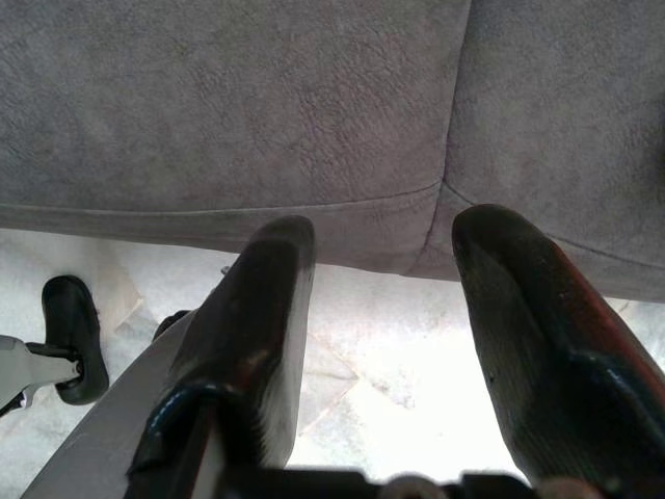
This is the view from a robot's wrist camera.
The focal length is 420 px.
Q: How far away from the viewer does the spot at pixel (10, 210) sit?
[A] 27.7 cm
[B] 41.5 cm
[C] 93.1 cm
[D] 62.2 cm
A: A
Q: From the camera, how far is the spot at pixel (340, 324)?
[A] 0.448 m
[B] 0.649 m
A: B
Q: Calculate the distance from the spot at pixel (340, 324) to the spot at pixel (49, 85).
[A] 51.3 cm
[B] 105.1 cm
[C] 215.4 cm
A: A
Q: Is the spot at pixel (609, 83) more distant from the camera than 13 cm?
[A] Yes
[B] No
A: A
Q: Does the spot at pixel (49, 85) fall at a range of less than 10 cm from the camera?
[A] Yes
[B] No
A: B
